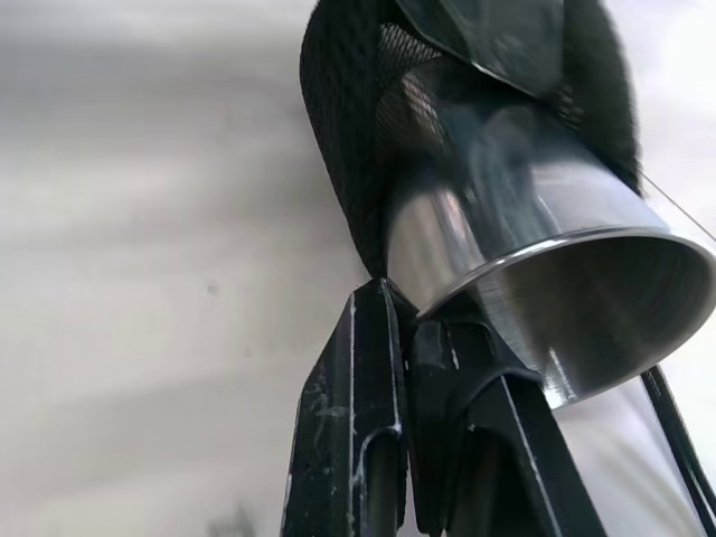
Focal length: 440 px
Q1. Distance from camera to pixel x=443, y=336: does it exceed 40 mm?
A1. Yes

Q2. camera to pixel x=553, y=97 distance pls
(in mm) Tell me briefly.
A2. From the viewpoint of this photo, pixel x=553, y=97 is 91 mm away.

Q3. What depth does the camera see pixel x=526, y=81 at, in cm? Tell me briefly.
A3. Pixel x=526, y=81 has a depth from the camera of 8.9 cm.

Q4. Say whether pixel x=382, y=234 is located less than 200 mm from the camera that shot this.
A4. Yes

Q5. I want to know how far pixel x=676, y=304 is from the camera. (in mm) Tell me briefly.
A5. The estimated depth of pixel x=676, y=304 from the camera is 87 mm.

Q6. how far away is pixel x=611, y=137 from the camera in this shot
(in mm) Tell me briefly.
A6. Pixel x=611, y=137 is at a depth of 92 mm.

